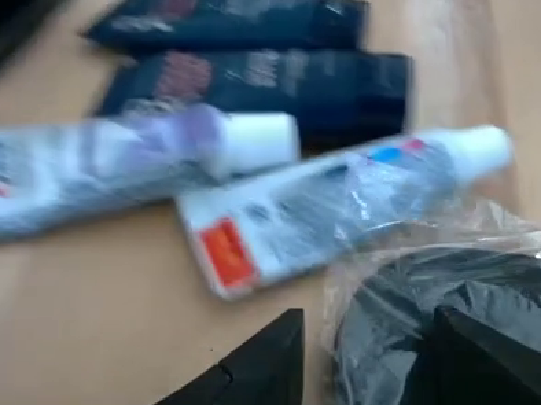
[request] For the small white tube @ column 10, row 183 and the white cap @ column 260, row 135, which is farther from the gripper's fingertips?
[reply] small white tube
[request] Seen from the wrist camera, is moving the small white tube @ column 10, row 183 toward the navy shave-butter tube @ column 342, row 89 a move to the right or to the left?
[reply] right
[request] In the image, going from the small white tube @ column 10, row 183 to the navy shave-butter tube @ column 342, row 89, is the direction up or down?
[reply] up
